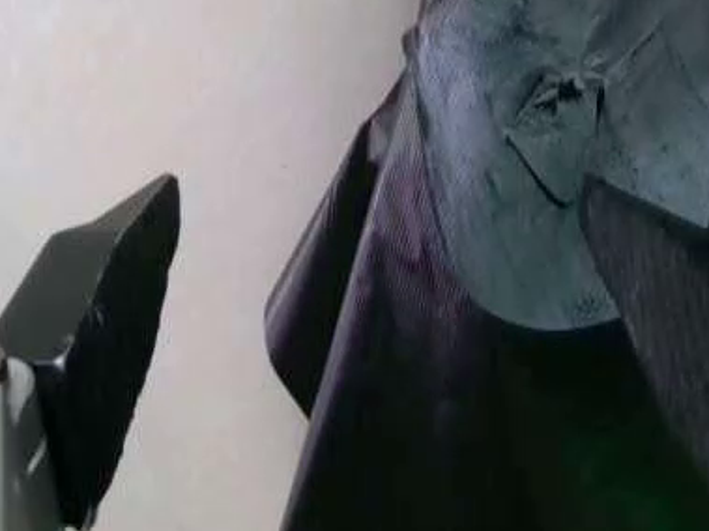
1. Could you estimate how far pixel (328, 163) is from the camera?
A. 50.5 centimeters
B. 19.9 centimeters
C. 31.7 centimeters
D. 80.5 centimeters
B
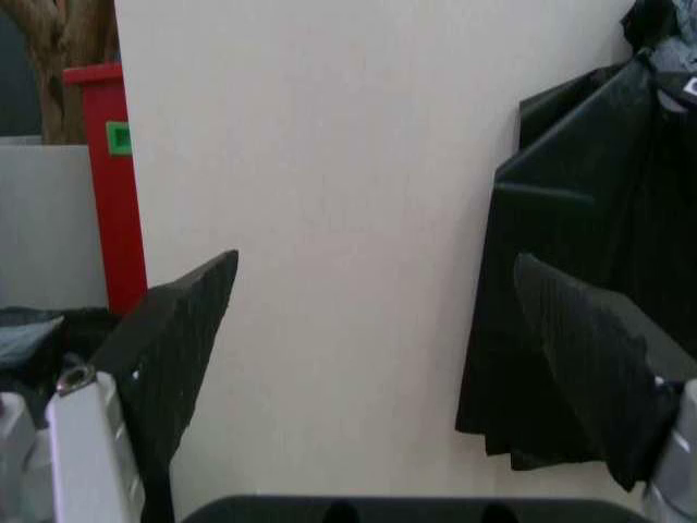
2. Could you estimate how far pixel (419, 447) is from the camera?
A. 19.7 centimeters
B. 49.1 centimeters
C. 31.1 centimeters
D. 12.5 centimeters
B
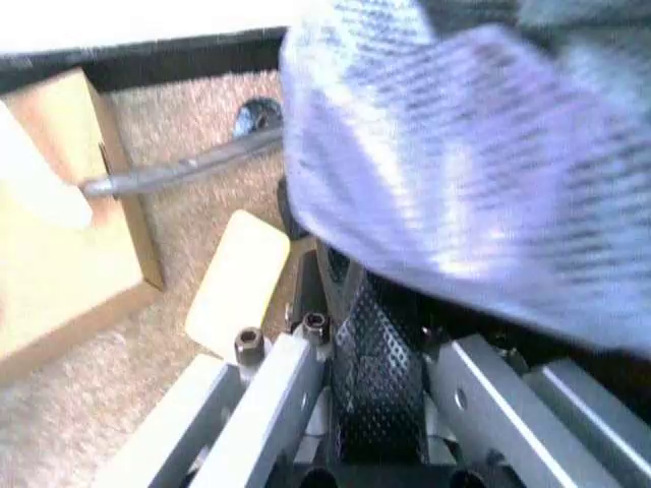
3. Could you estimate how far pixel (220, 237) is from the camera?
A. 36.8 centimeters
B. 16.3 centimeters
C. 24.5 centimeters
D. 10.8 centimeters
A
